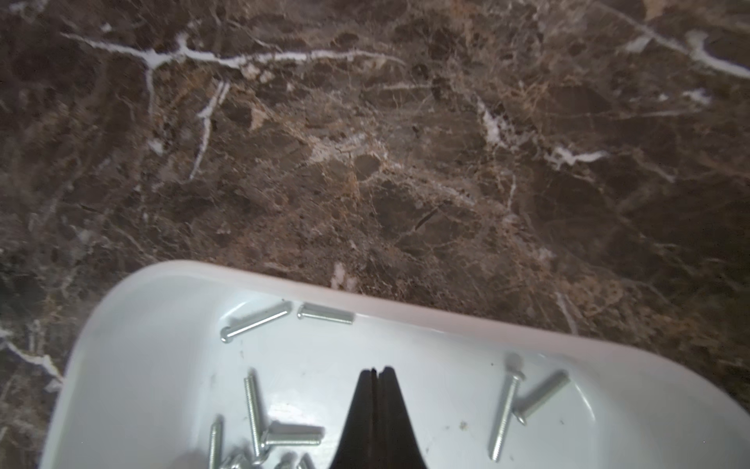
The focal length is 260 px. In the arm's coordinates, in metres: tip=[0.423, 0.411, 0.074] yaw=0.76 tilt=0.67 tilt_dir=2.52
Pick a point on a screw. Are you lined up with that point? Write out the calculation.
Screw: at (516, 376)
Where the gripper would land if it went straight down: (388, 350)
Gap right in the image ≈ 0.068 m
Gap up in the image ≈ -0.011 m
Image right, in the arm's axes = (cos(yaw), sin(yaw)) = (cos(0.76), sin(0.76)) = (0.725, 0.689)
Image up, in the arm's axes = (-sin(yaw), cos(yaw)) = (-0.689, 0.725)
Move = gap right × image right + gap up × image up = 0.068 × (0.725, 0.689) + (-0.011) × (-0.689, 0.725) = (0.057, 0.039) m
Target = tip + move = (0.423, 0.411) + (0.057, 0.039) = (0.480, 0.450) m
Length of the move = √(0.057² + 0.039²) = 0.069 m
Lined up (within 0.02 m)? 0.069 ≥ 0.02, so no
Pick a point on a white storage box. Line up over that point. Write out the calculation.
White storage box: at (154, 375)
Where the gripper would land if it went straight down: (388, 350)
Gap right in the image ≈ -0.116 m
Gap up in the image ≈ -0.009 m
Image right, in the arm's axes = (cos(yaw), sin(yaw)) = (cos(0.76), sin(0.76)) = (0.725, 0.689)
Image up, in the arm's axes = (-sin(yaw), cos(yaw)) = (-0.689, 0.725)
Move = gap right × image right + gap up × image up = -0.116 × (0.725, 0.689) + (-0.009) × (-0.689, 0.725) = (-0.078, -0.086) m
Target = tip + move = (0.423, 0.411) + (-0.078, -0.086) = (0.345, 0.325) m
Length of the move = √((-0.078)² + (-0.086)²) = 0.116 m
Already lined up (within 0.02 m)? 0.116 ≥ 0.02, so no
